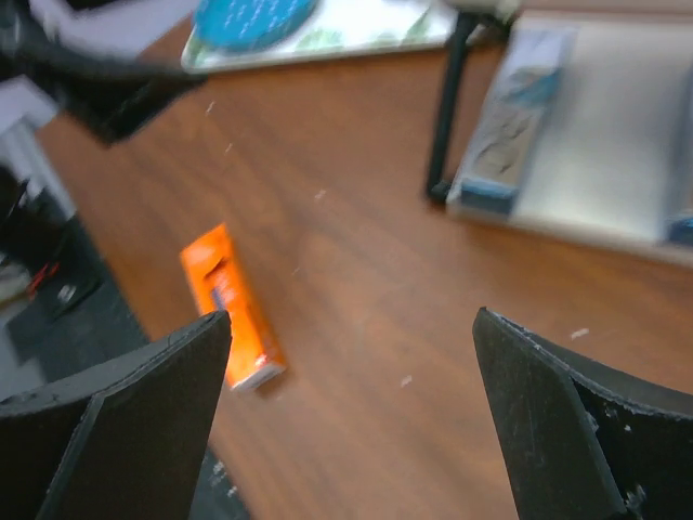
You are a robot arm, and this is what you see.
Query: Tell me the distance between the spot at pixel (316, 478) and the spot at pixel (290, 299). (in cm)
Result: about 15.4 centimeters
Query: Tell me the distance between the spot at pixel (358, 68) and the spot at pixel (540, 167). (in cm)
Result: about 26.2 centimeters
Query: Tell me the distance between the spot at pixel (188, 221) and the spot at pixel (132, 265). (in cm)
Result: about 7.9 centimeters
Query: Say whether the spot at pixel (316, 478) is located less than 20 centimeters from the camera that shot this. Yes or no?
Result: no
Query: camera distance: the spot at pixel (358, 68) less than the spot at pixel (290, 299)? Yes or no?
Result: no
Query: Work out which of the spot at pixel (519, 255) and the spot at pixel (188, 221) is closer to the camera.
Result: the spot at pixel (519, 255)
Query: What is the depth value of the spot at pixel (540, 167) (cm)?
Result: about 35.9 centimeters
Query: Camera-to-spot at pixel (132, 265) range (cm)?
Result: about 46.9 centimeters
